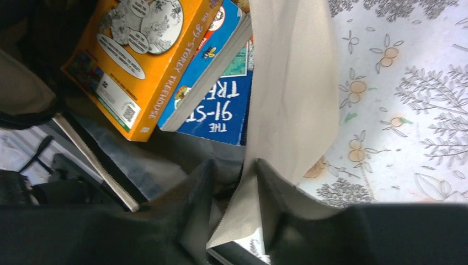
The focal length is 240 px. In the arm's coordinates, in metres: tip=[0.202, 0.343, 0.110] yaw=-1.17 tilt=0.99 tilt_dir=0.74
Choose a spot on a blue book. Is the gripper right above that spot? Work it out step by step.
Blue book: at (226, 110)
Spot straight below the gripper: (283, 155)
Error right in the image ≈ -0.041 m
Error up in the image ≈ 0.044 m
Image right, in the arm's axes = (cos(yaw), sin(yaw)) = (cos(-1.17), sin(-1.17)) = (0.390, -0.921)
Image up, in the arm's axes = (-sin(yaw), cos(yaw)) = (0.921, 0.390)
Move = error right * image right + error up * image up = -0.041 * (0.390, -0.921) + 0.044 * (0.921, 0.390) = (0.025, 0.055) m
Target = tip + move = (0.202, 0.343) + (0.025, 0.055) = (0.227, 0.398) m
Distance to move = sqrt(0.025^2 + 0.055^2) = 0.060 m
Lined up (within 0.02 m)? 0.060 >= 0.02, so no
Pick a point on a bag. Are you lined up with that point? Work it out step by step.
Bag: at (292, 83)
Spot straight below the gripper: (283, 155)
Error right in the image ≈ 0.022 m
Error up in the image ≈ 0.062 m
Image right, in the arm's axes = (cos(yaw), sin(yaw)) = (cos(-1.17), sin(-1.17)) = (0.390, -0.921)
Image up, in the arm's axes = (-sin(yaw), cos(yaw)) = (0.921, 0.390)
Move = error right * image right + error up * image up = 0.022 * (0.390, -0.921) + 0.062 * (0.921, 0.390) = (0.066, 0.004) m
Target = tip + move = (0.202, 0.343) + (0.066, 0.004) = (0.268, 0.347) m
Distance to move = sqrt(0.066^2 + 0.004^2) = 0.066 m
Lined up (within 0.02 m)? 0.066 >= 0.02, so no
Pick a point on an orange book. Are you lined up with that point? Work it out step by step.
Orange book: at (138, 55)
Spot straight below the gripper: (283, 155)
Error right in the image ≈ -0.109 m
Error up in the image ≈ 0.095 m
Image right, in the arm's axes = (cos(yaw), sin(yaw)) = (cos(-1.17), sin(-1.17)) = (0.390, -0.921)
Image up, in the arm's axes = (-sin(yaw), cos(yaw)) = (0.921, 0.390)
Move = error right * image right + error up * image up = -0.109 * (0.390, -0.921) + 0.095 * (0.921, 0.390) = (0.045, 0.137) m
Target = tip + move = (0.202, 0.343) + (0.045, 0.137) = (0.247, 0.480) m
Distance to move = sqrt(0.045^2 + 0.137^2) = 0.144 m
Lined up (within 0.02 m)? 0.144 >= 0.02, so no
